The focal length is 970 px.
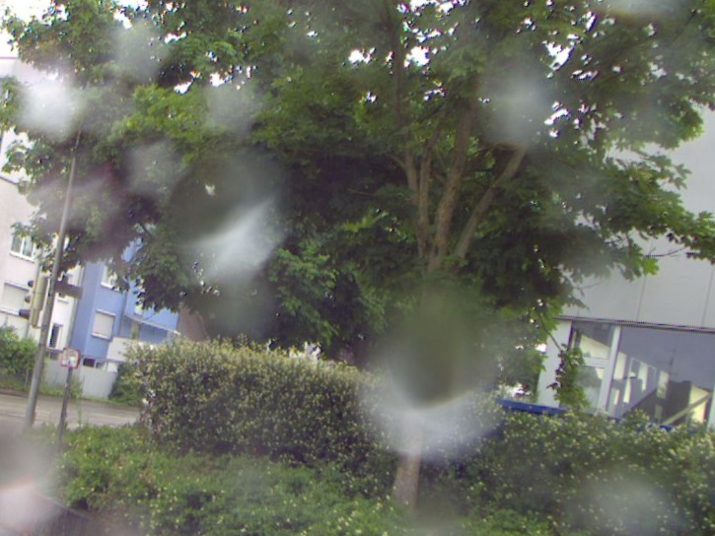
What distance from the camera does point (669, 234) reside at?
786cm

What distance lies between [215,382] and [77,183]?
287 inches

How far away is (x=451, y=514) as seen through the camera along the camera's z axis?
8464mm

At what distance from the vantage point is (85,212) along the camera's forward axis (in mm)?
15726

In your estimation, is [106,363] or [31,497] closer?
[31,497]

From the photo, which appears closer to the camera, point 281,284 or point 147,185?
point 147,185

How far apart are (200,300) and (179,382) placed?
5420 millimetres

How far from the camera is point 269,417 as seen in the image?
9861 mm

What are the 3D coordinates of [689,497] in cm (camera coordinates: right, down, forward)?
(231, 159, 742)

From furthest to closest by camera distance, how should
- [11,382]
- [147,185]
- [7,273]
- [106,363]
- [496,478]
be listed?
1. [106,363]
2. [7,273]
3. [11,382]
4. [147,185]
5. [496,478]

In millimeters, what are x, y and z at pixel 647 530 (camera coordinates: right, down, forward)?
(2106, 1893, 7647)

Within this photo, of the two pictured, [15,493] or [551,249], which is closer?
[551,249]

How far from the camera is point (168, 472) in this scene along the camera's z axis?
874cm

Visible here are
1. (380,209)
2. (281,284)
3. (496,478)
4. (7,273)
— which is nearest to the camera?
(496,478)

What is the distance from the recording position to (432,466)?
29.7 feet

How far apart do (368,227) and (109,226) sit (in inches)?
325

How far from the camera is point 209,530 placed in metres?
7.66

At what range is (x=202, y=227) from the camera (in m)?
15.0

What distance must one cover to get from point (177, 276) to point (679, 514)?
8860mm

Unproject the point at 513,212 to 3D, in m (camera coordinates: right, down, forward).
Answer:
(1.20, -0.41, 8.38)

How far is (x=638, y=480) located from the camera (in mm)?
7805

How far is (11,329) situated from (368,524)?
4001 cm

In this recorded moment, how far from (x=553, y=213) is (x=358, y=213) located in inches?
67.8
